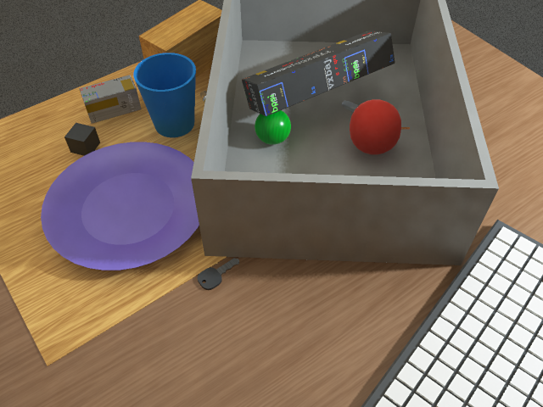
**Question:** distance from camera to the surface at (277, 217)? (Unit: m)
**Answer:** It's 0.503 m away.

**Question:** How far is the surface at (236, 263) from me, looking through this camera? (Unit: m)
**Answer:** Close to 0.552 m.

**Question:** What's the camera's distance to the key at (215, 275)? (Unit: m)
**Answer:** Roughly 0.543 m from the viewpoint.

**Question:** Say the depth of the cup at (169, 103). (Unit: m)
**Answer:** About 0.614 m from the camera.

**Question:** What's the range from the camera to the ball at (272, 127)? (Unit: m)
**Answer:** The depth is 0.623 m.

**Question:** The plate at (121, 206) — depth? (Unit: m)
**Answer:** 0.595 m from the camera.

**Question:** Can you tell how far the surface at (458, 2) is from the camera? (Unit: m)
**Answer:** It's 2.486 m away.

